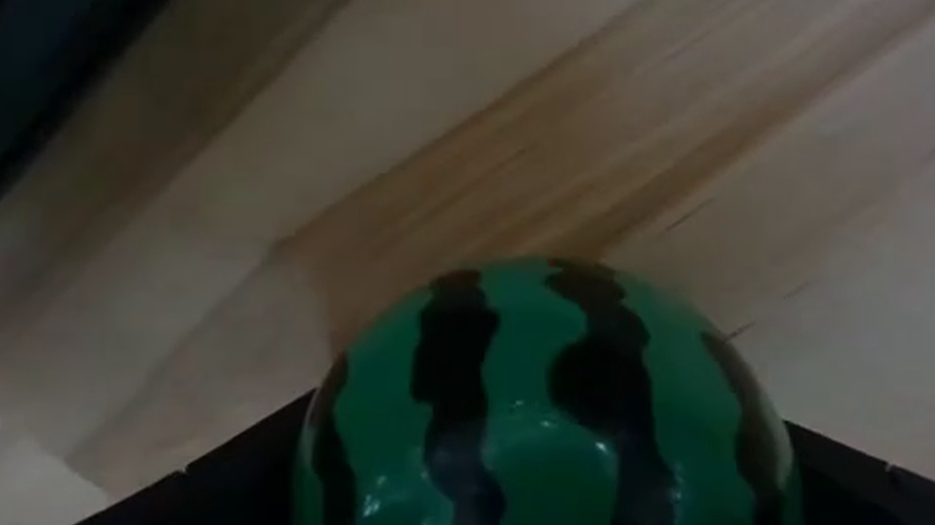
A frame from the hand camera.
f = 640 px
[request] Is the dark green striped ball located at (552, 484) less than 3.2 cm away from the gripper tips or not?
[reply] no
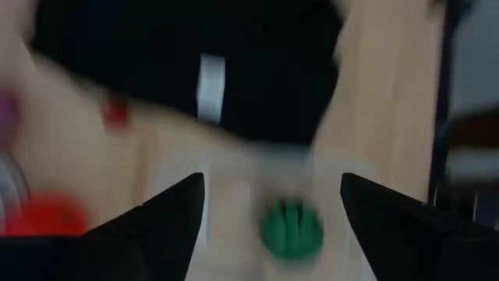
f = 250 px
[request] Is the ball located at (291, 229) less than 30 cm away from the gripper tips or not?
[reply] yes
